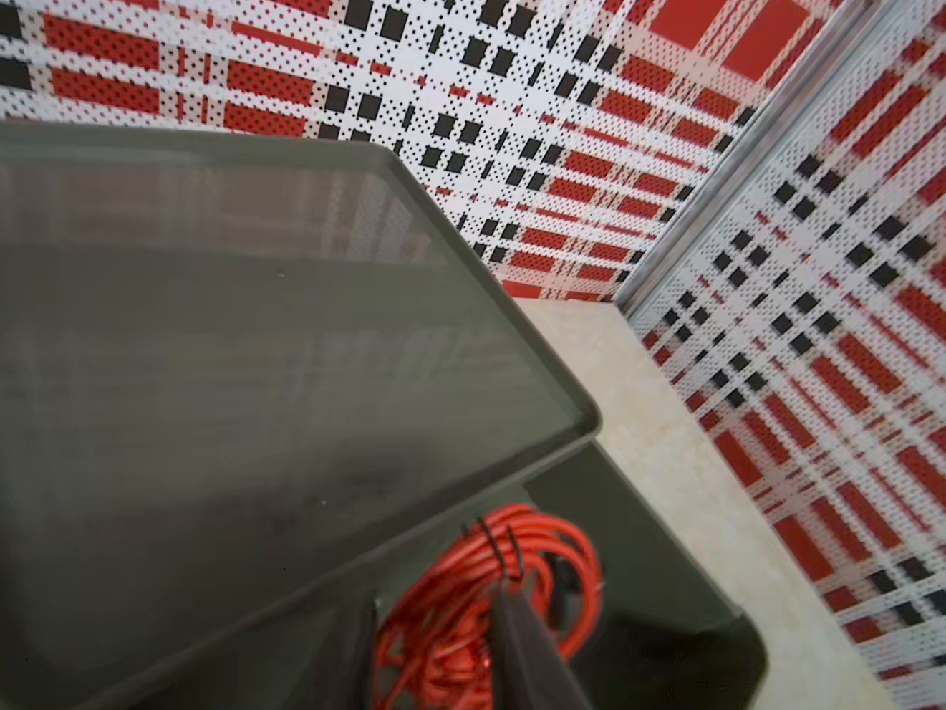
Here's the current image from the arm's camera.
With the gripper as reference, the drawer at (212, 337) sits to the left.
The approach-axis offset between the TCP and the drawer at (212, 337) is 0.086 m.
